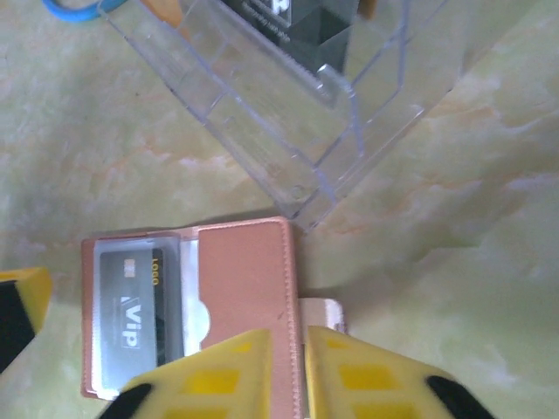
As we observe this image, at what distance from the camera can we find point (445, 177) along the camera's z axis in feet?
0.503

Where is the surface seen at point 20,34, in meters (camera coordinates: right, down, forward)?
(-0.240, -0.161, 0.309)

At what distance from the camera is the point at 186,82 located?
22.2 centimetres

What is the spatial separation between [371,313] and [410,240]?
1.54 inches

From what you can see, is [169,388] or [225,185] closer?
[169,388]

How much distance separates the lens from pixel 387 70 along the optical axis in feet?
0.555

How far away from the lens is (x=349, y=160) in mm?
172

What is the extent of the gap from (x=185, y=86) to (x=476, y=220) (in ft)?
0.611

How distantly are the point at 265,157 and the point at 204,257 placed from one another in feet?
0.215

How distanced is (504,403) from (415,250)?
0.225ft

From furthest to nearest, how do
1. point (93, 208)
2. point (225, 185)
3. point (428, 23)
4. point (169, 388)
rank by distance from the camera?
point (93, 208) > point (225, 185) > point (428, 23) > point (169, 388)

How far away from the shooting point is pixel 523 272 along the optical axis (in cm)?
13.8

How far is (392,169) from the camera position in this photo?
0.163 meters

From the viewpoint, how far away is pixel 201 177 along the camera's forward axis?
8.22 inches

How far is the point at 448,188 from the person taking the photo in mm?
152

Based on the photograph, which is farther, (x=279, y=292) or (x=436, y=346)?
(x=279, y=292)

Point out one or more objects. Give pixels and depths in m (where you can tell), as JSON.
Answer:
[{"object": "clear tray", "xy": [262, 113]}, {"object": "black card", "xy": [141, 319], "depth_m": 0.199}]

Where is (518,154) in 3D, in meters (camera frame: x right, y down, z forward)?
(0.100, -0.023, 0.143)
